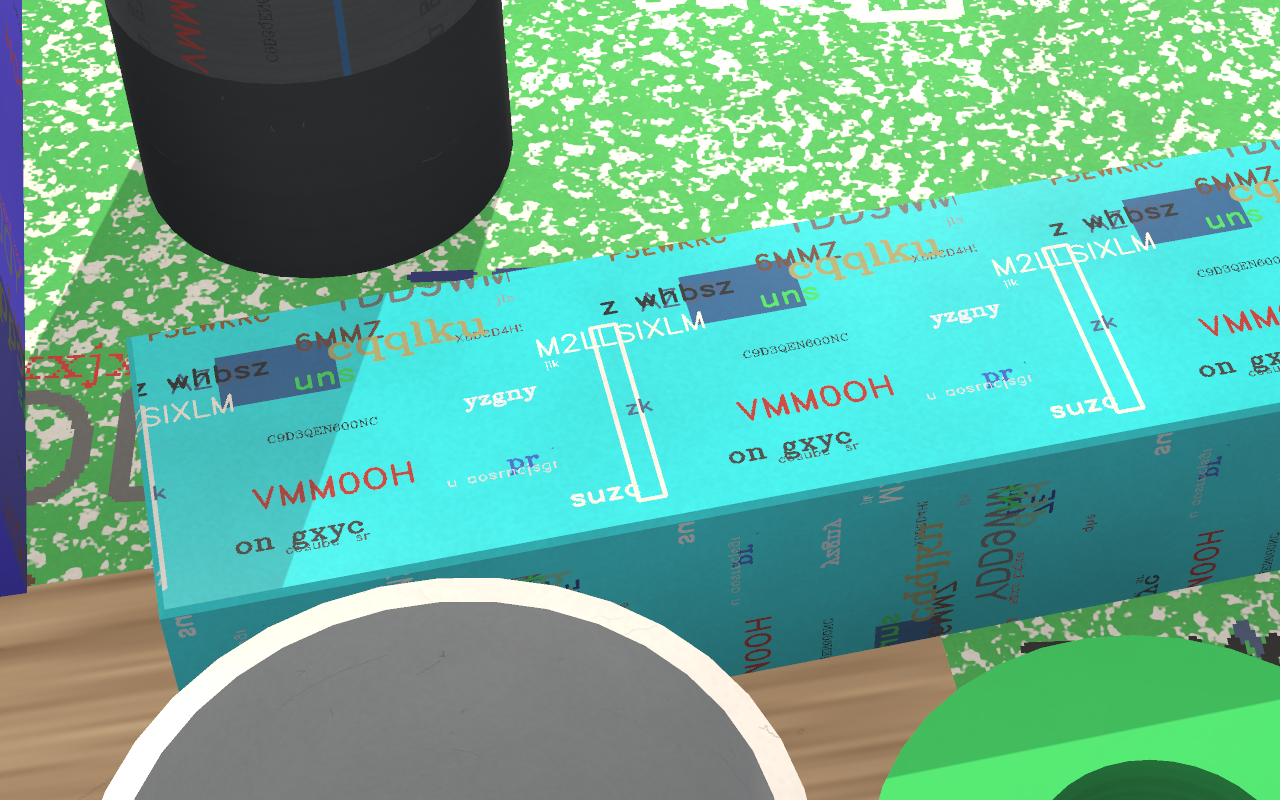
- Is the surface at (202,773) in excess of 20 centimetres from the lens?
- Yes.
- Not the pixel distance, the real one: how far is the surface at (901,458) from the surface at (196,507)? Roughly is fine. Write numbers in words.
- Nine centimetres.
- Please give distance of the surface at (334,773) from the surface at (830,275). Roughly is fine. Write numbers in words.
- Eleven centimetres.
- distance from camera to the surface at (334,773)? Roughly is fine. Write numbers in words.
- Twenty-eight centimetres.
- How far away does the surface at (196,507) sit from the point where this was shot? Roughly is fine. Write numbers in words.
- Thirty-three centimetres.
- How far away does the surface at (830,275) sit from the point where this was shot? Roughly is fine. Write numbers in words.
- Thirty-five centimetres.
